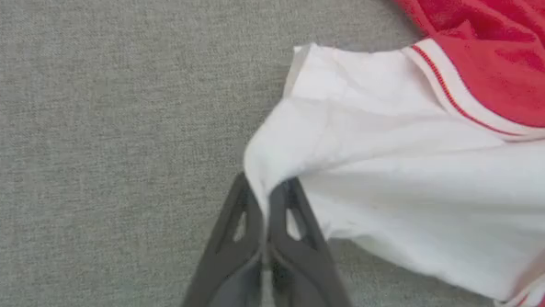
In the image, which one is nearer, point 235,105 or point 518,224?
point 518,224

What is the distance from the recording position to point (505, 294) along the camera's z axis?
0.529 feet

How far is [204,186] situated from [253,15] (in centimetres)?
8.4

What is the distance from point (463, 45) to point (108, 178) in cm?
16.1

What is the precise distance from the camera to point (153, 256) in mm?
174

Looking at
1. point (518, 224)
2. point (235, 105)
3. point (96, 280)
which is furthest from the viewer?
point (235, 105)

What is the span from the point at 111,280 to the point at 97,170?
0.147 ft

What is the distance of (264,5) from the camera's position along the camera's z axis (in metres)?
0.211

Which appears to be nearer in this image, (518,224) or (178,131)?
(518,224)

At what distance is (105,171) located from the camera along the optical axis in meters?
0.181

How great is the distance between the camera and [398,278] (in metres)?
0.184

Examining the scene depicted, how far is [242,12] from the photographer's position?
20.8 cm

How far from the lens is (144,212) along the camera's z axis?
0.178 metres

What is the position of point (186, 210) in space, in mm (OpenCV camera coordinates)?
(-35, 23, 180)

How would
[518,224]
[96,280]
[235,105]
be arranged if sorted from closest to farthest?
1. [518,224]
2. [96,280]
3. [235,105]

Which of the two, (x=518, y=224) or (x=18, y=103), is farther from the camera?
(x=18, y=103)

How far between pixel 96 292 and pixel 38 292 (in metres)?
0.022

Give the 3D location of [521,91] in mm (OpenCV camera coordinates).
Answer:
(106, -27, 195)

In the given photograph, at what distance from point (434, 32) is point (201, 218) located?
5.18 inches

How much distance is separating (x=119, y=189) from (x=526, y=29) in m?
0.190

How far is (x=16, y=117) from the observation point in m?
0.184

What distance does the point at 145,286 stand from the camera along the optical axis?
171 millimetres

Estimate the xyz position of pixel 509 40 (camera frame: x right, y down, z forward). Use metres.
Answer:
(0.105, -0.050, 0.202)
